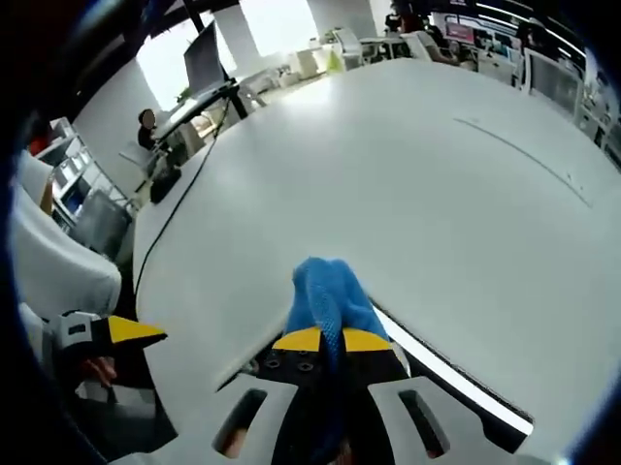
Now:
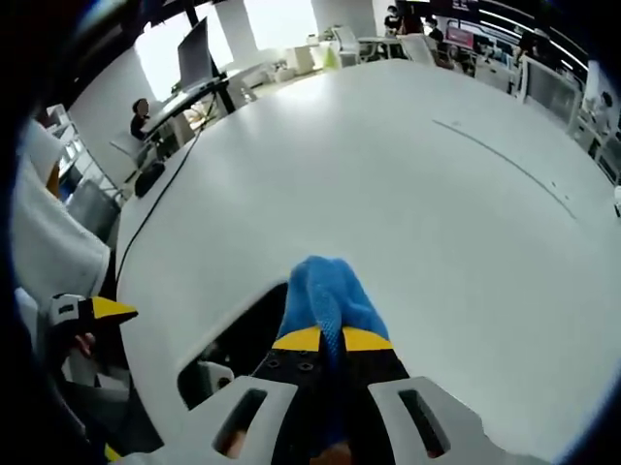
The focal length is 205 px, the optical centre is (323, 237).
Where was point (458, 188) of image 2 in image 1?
[478, 181]
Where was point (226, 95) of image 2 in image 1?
[237, 100]
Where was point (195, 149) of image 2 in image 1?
[212, 154]
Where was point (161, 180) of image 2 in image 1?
[178, 186]
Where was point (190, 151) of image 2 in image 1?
[207, 156]
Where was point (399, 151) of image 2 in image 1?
[419, 148]
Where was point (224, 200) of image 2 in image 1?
[250, 201]
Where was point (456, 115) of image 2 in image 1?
[467, 111]
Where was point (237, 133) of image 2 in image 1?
[254, 137]
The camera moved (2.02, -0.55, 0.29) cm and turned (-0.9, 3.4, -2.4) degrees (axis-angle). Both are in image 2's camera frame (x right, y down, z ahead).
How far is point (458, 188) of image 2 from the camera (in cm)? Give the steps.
Match in image 1: (478, 181)
Lens distortion: too large to triangulate
Estimated depth ≈ 18.2 cm
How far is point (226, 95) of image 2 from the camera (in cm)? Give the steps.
Match in image 1: (237, 100)
Lens distortion: too large to triangulate
Estimated depth ≈ 59.3 cm
